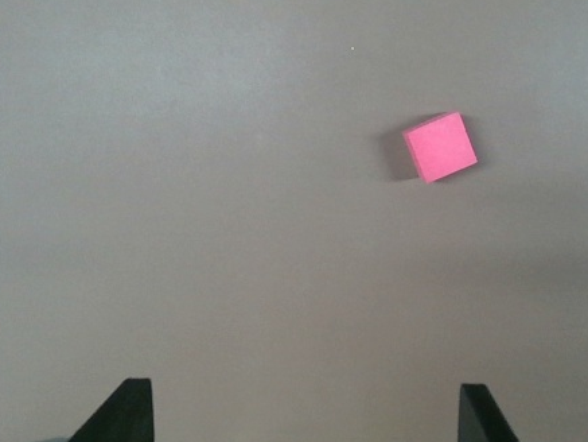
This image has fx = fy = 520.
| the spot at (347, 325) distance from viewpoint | 25.6 inches |
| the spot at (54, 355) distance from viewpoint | 27.7 inches |
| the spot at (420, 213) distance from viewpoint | 24.2 inches |
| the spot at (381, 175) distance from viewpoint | 24.1 inches |
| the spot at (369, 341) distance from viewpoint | 25.6 inches |
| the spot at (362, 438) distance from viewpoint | 26.6 inches |
